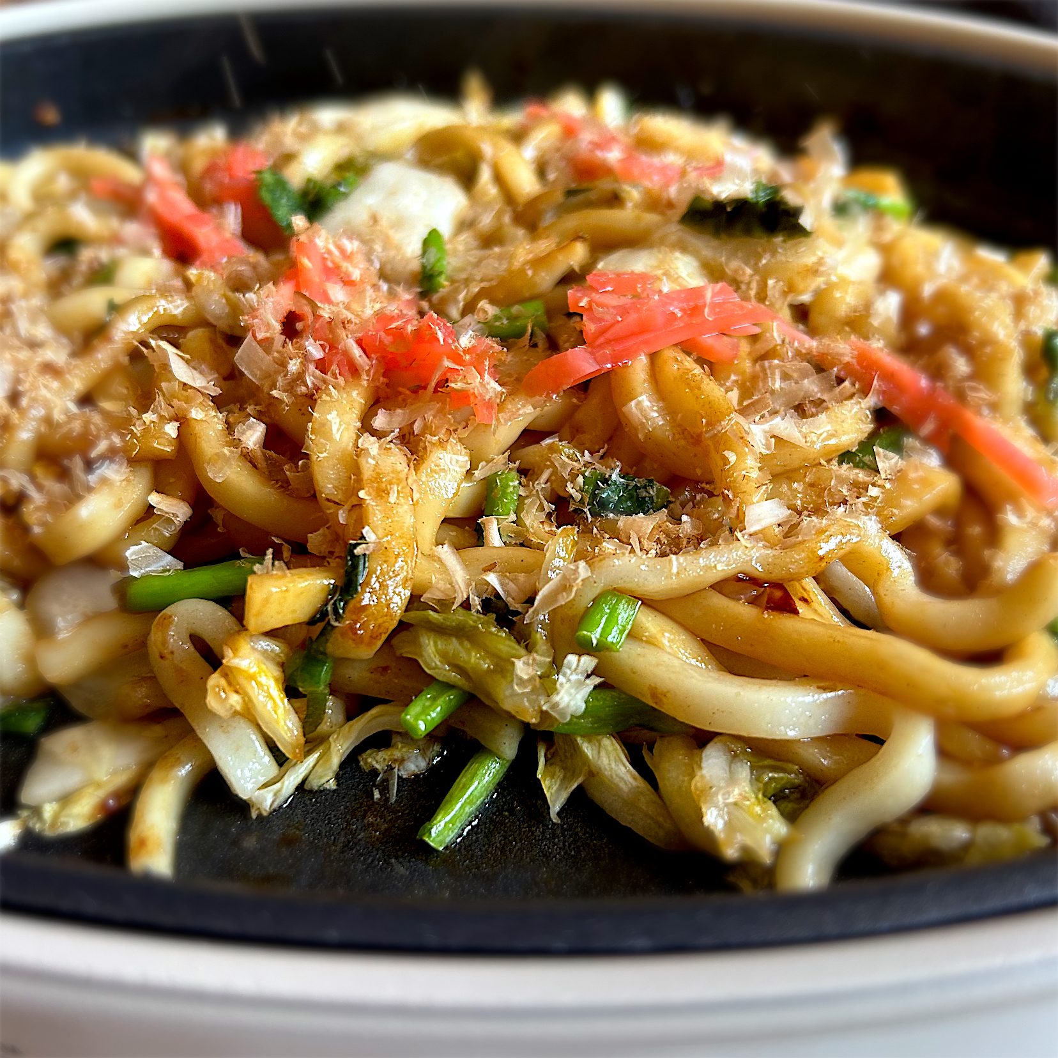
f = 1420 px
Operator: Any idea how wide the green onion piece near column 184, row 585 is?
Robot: approximately 0.6 cm
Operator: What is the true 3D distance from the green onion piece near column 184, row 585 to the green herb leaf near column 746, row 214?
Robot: approximately 13.9 cm
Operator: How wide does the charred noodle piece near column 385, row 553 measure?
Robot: approximately 1.2 cm
